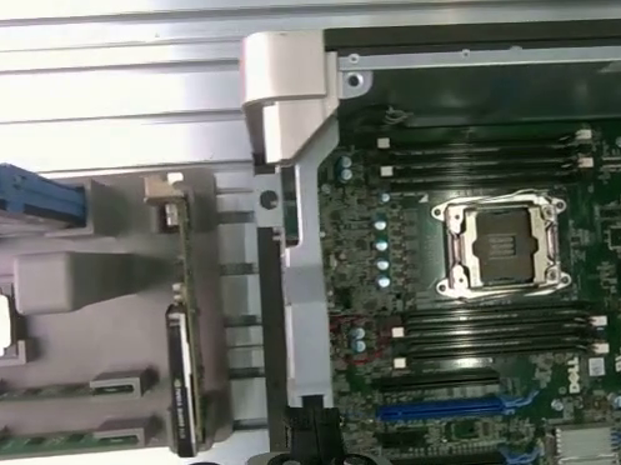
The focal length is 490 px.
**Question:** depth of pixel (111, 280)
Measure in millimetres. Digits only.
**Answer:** 307

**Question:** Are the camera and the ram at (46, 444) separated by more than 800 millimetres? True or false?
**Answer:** false

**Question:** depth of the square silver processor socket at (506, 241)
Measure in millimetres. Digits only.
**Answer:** 370

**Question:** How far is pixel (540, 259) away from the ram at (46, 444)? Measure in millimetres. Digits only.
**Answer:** 384

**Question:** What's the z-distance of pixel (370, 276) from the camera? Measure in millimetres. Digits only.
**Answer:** 364

